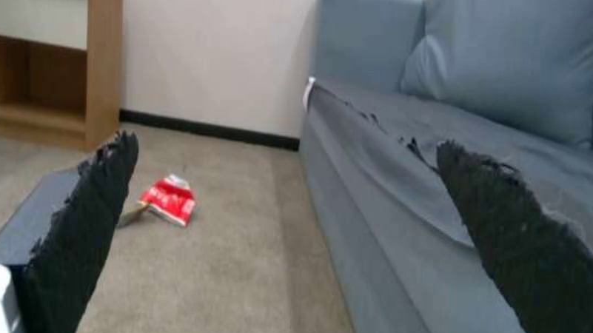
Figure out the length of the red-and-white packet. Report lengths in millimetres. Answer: Approx. 145 mm.
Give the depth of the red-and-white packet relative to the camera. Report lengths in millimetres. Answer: Approx. 1006 mm.
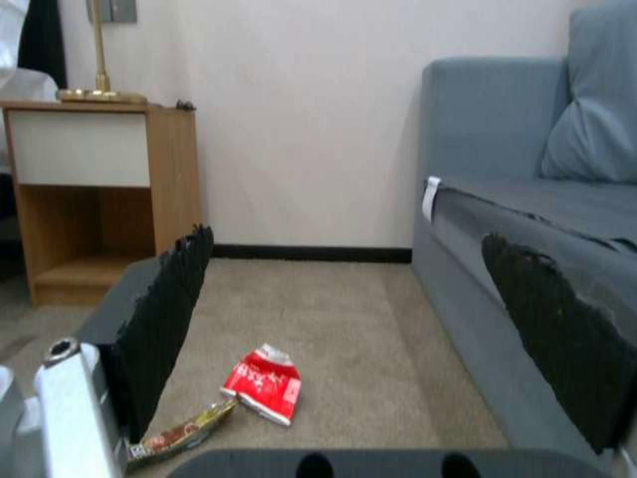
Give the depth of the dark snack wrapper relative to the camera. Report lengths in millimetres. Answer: Approx. 549 mm.
